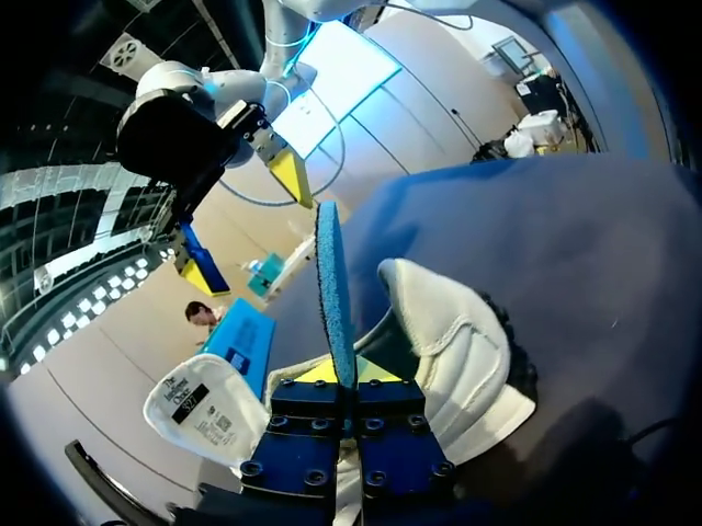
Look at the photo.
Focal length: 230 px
Q1. Is the white shoe at (461, 351) less than 4 cm out from the lens?
A1. no

Q2. Let me know the depth of the spot at pixel (482, 441). Report lengths in centimeters.
A2. approx. 8.9 cm

Q3. How much distance lies between the spot at pixel (460, 239) and the white shoe at (461, 351), point to point, in centimeters?
A3. approx. 23.5 cm

Q4. Estimate the distance that separates the spot at pixel (381, 181) and the spot at pixel (482, 441). Report lengths in centimeters.
A4. approx. 216.1 cm

Q5. When you look at this photo, can you tell me which of the two, the spot at pixel (350, 185) or the spot at pixel (460, 239), is positioned farther away from the camera that took it?
A5. the spot at pixel (350, 185)

Q6. Estimate the distance from the camera to the spot at pixel (420, 300). Report lengths in centimeters.
A6. approx. 8.7 cm

